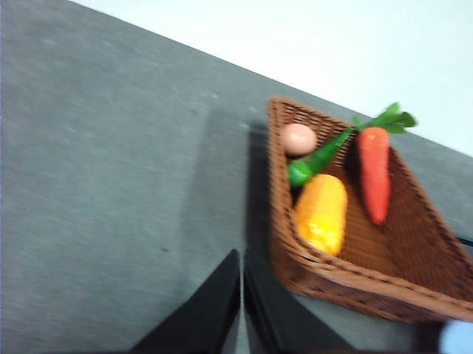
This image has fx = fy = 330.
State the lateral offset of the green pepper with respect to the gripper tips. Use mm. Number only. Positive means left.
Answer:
-91
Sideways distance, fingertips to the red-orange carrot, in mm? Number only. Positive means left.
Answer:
-166
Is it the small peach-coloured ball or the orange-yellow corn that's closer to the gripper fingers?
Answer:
orange-yellow corn
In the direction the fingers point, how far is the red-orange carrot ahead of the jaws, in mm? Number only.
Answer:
294
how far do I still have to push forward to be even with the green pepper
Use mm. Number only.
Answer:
289
